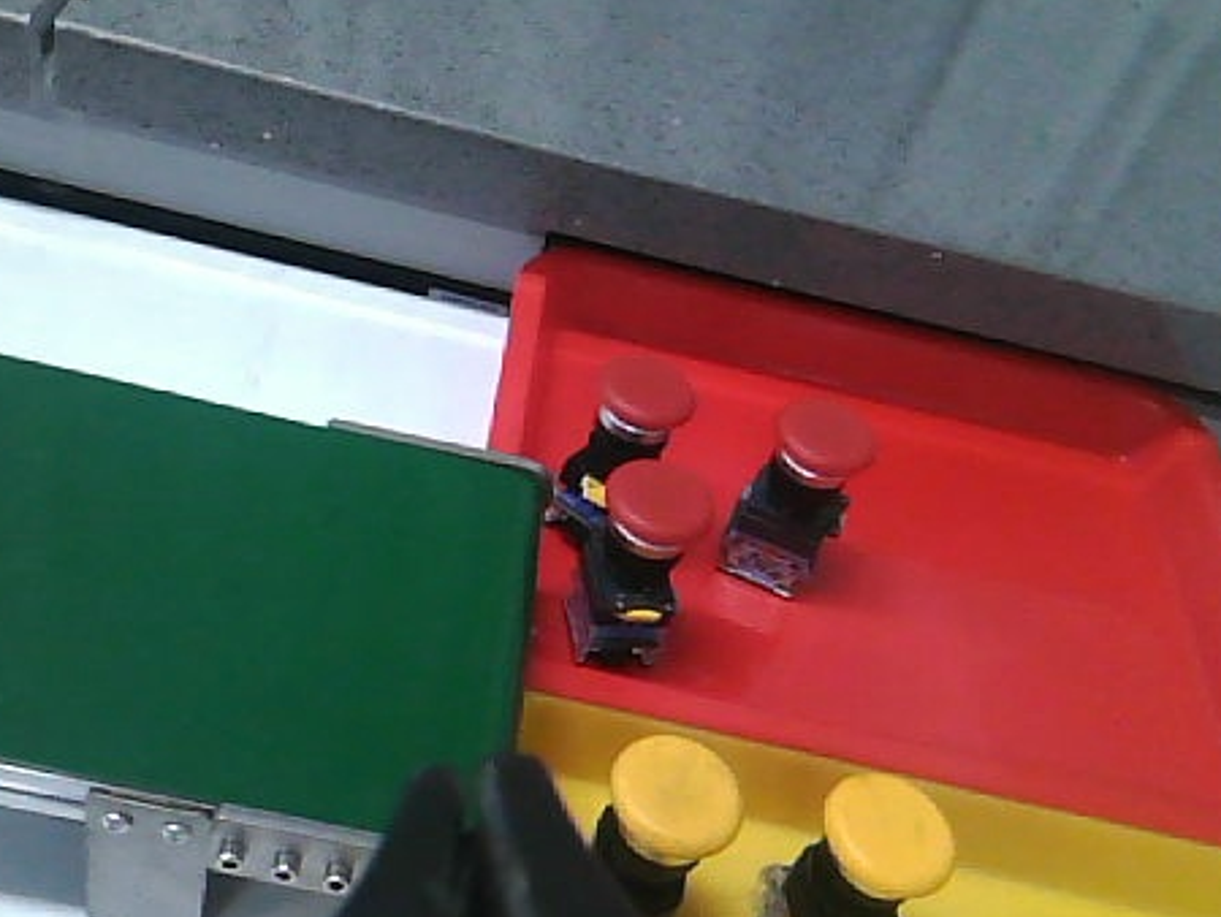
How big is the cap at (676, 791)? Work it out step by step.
Physical span ≈ 3.6 cm
Edges: (676, 736), (676, 864)
Span in the image = 864 − 736 = 128 px
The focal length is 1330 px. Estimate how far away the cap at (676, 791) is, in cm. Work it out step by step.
Depth = focal length × physical span / span in the image = 1330 × 3.6 / 128 = 37.4 cm
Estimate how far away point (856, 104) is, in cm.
64.0
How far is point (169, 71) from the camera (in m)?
0.554
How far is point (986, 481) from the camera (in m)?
0.609
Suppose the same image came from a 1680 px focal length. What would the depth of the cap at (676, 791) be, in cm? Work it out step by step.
Depth = focal length × physical span / span in the image = 1680 × 3.6 / 128 = 47.2 cm
